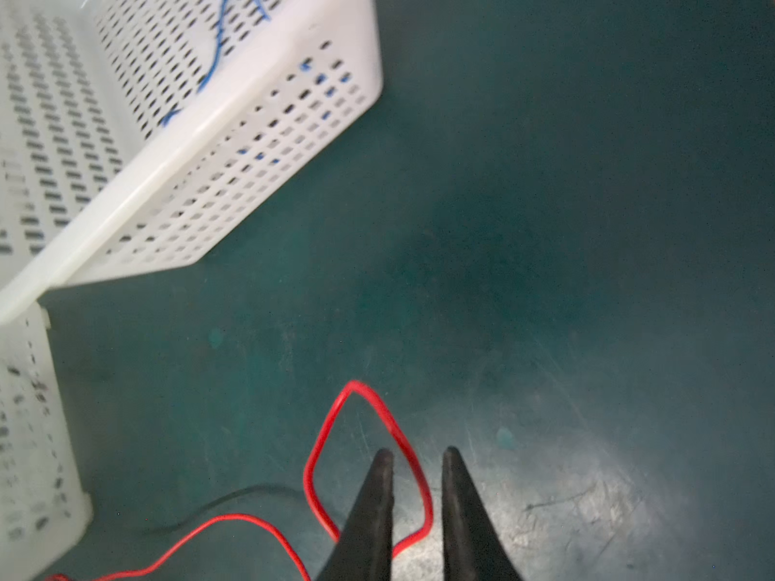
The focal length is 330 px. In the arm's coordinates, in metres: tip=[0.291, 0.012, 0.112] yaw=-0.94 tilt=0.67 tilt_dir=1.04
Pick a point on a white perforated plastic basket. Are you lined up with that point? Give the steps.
White perforated plastic basket: at (80, 192)
Going straight down, the gripper lands at: (464, 397)
Gap right in the image ≈ -0.247 m
Gap up in the image ≈ 0.123 m
Image right, in the arm's axes = (cos(yaw), sin(yaw)) = (cos(-0.94), sin(-0.94)) = (0.590, -0.808)
Image up, in the arm's axes = (-sin(yaw), cos(yaw)) = (0.808, 0.590)
Move = gap right × image right + gap up × image up = -0.247 × (0.590, -0.808) + 0.123 × (0.808, 0.590) = (-0.046, 0.272) m
Target = tip + move = (0.291, 0.012) + (-0.046, 0.272) = (0.245, 0.284) m
Distance to move = √((-0.046)² + 0.272²) = 0.276 m
Lined up (within 0.02 m)? 0.276 ≥ 0.02, so no
